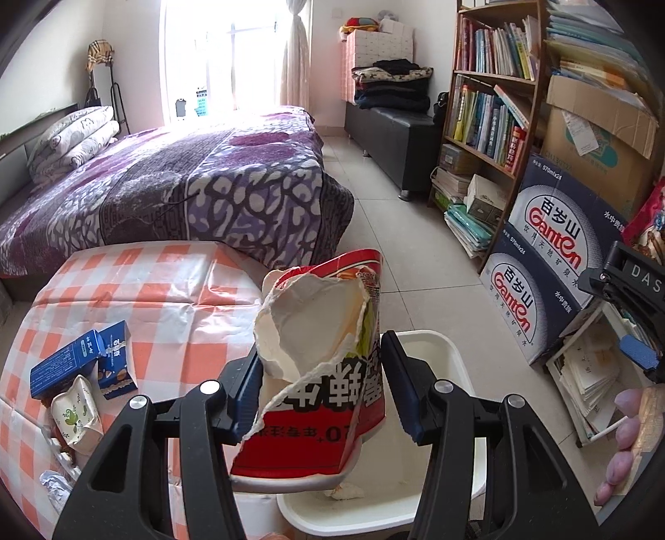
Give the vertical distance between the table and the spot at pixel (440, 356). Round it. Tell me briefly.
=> Its height is 0 inches.
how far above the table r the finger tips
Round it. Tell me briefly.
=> The tips are 6 inches up.
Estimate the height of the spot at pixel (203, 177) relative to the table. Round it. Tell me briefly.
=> Its height is 4 inches.
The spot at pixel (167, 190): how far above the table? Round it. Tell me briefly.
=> Its height is 3 inches.
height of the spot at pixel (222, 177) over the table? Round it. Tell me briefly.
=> Its height is 4 inches.
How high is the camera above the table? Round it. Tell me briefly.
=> The camera is at 10 inches.
